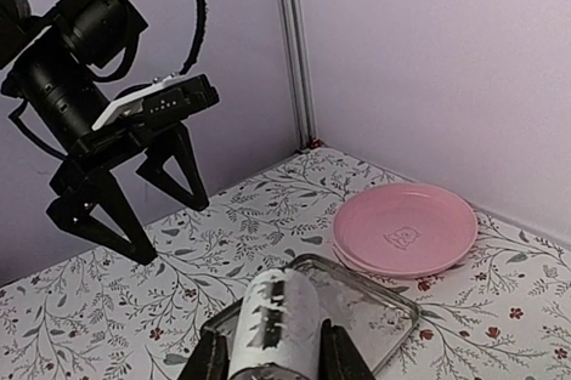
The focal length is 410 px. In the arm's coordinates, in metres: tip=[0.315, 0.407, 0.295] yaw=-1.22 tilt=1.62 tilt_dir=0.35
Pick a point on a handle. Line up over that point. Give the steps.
Handle: pixel (273, 330)
Going straight down, the gripper lands at: (274, 345)
Offset right in the image ~ 0.003 m
Offset up in the image ~ -0.012 m (as if seen from straight overhead; perspective puts the point's pixel above the landing spot)
Image right, in the arm's axes = (cos(yaw), sin(yaw)) = (cos(-1.22), sin(-1.22)) = (0.344, -0.939)
Image up, in the arm's axes = (-sin(yaw), cos(yaw)) = (0.939, 0.344)
Move = offset right * image right + offset up * image up = 0.003 * (0.344, -0.939) + (-0.012) * (0.939, 0.344) = (-0.010, -0.007) m
Goal = tip + move = (0.315, 0.407) + (-0.010, -0.007) = (0.305, 0.400) m
Length of the move = sqrt((-0.010)**2 + (-0.007)**2) = 0.012 m
Lined up before the move (within 0.02 m)? 0.012 < 0.02, so yes
